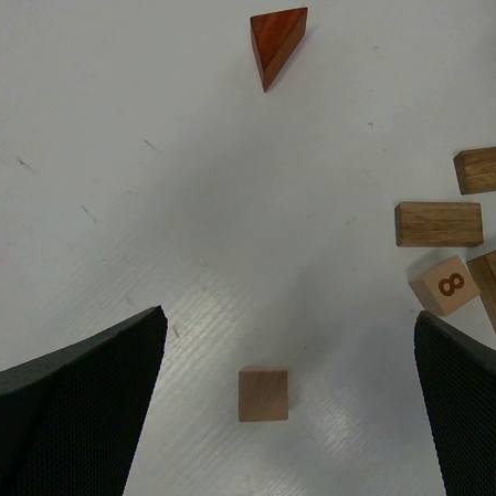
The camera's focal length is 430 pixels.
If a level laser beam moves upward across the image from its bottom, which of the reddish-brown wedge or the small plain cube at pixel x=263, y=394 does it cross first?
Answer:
the small plain cube
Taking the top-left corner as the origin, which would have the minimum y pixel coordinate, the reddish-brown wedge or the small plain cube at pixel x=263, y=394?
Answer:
the reddish-brown wedge
